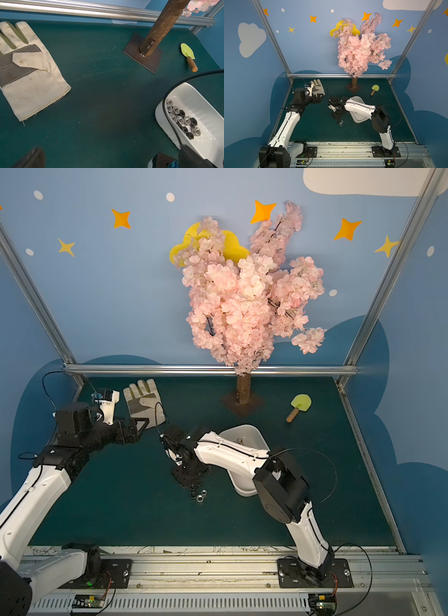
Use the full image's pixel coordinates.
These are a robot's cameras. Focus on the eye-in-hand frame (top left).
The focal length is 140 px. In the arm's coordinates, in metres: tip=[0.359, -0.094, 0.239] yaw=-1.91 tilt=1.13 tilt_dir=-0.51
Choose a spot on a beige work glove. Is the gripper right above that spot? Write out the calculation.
Beige work glove: pixel (19, 69)
Spot straight below the gripper: (72, 165)
Gap right in the picture ≈ -0.153 m
Gap up in the picture ≈ 0.174 m
Picture right, in the arm's axes = (cos(yaw), sin(yaw)) = (cos(-1.91), sin(-1.91)) = (-0.333, -0.943)
Picture up, in the arm's axes = (-sin(yaw), cos(yaw)) = (0.943, -0.333)
Move = gap right × picture right + gap up × picture up = -0.153 × (-0.333, -0.943) + 0.174 × (0.943, -0.333) = (0.215, 0.086) m
Target = tip + move = (0.359, -0.094) + (0.215, 0.086) = (0.574, -0.008) m
Distance to move = √(0.215² + 0.086²) = 0.232 m
Lined up (within 0.02 m)? 0.232 ≥ 0.02, so no
